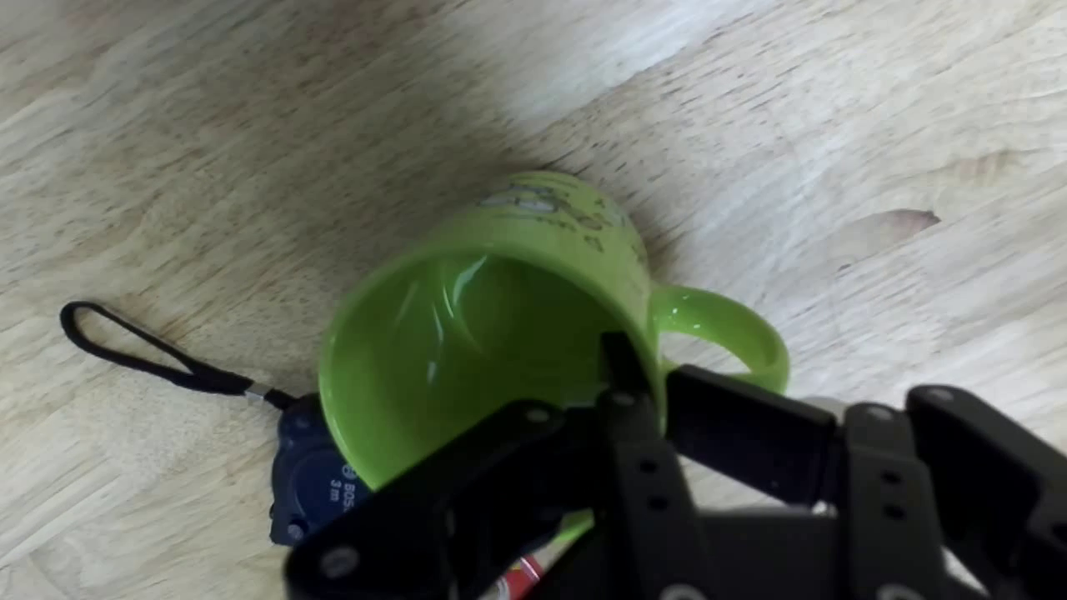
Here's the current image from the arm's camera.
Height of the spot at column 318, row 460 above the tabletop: 3 centimeters
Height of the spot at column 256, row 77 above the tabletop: 0 centimeters
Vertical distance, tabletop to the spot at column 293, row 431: 3 centimeters
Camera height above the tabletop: 23 centimeters
